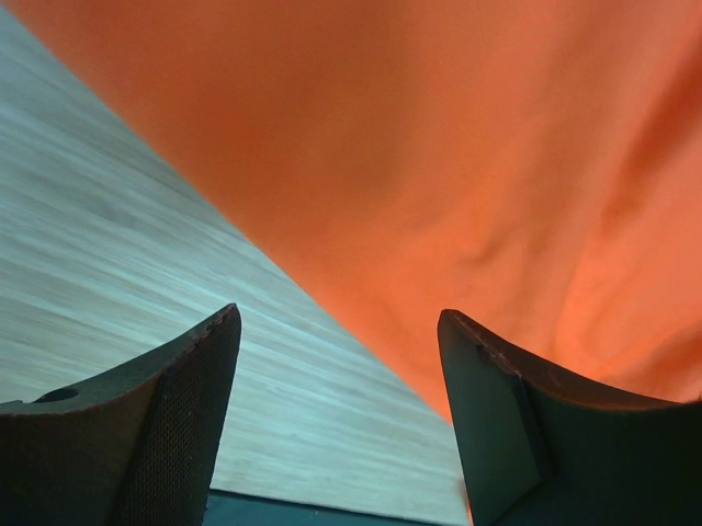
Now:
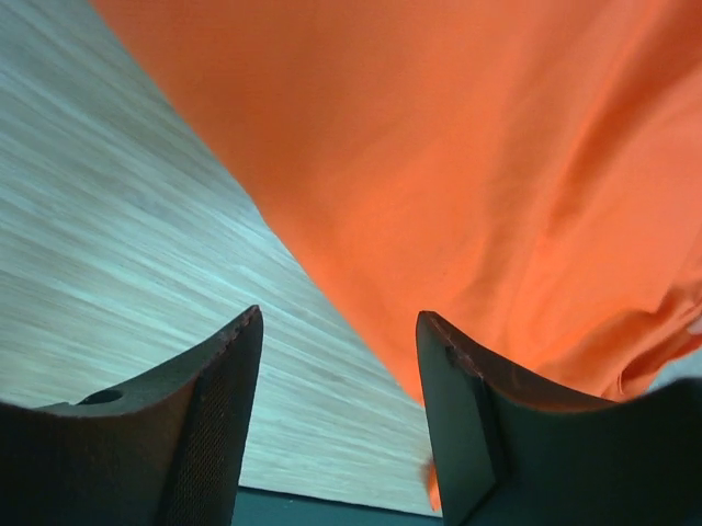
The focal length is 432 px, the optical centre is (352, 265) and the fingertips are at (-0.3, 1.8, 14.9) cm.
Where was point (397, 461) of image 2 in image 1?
[432, 475]
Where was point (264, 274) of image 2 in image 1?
[260, 286]
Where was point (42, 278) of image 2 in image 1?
[14, 294]
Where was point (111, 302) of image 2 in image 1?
[92, 317]
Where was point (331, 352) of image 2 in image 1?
[346, 366]
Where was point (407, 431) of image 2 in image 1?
[440, 445]
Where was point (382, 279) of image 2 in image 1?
[395, 291]
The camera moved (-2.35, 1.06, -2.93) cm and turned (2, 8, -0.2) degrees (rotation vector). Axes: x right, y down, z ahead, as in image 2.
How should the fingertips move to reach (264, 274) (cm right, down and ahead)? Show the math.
Match in image 1: (260, 286)
Lens distortion: small
Corrected for the turn = (260, 286) rotated by (-2, -8, 0.2) degrees = (194, 302)
Parallax in x = 194 - 264 = -70 px
Pixels from centre = 194 - 352 = -158 px
Depth = (focal length * move right - pixels from centre * move ahead) / parallax = (432 * (-2.35) - (-158) * (-2.93)) / (-70) = (-1015.2 - 462.94) / (-70) = -1478.14 / (-70) = 21.1 cm
Right of the camera = (x - centre x) * depth / focal length = (264 - 352) * 21.1 / 432 = -4.3 cm
Down from the camera = (y - centre y) * depth / focal length = (274 - 265) * 21.1 / 432 = 0.4 cm
Offset = (right, down, depth) - fingertips = (-4.3, 0.4, 21.1) - (-0.3, 1.8, 14.9) = (-4.0, -1.4, 6.2) cm
Would the fingertips close on that exact spot? no
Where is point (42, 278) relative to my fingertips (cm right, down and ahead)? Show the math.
Match in image 1: (14, 294)
Lens distortion: small
Corrected for the turn = (14, 294) rotated by (-2, -8, 0.2) degrees = (-97, 313)
Parallax in x = -97 - 42 = -139 px
Pixels from centre = -97 - 352 = -449 px
Depth = (focal length * move right - pixels from centre * move ahead) / parallax = (432 * (-2.35) - (-449) * (-2.93)) / (-139) = (-1015.2 - 1315.57) / (-139) = -2330.77 / (-139) = 16.8 cm
Right of the camera = (x - centre x) * depth / focal length = (42 - 352) * 16.8 / 432 = -12.1 cm
Down from the camera = (y - centre y) * depth / focal length = (278 - 265) * 16.8 / 432 = 0.5 cm
Offset = (right, down, depth) - fingertips = (-12.1, 0.5, 16.8) - (-0.3, 1.8, 14.9) = (-11.8, -1.3, 1.9) cm
Would the fingertips close on that exact spot? no
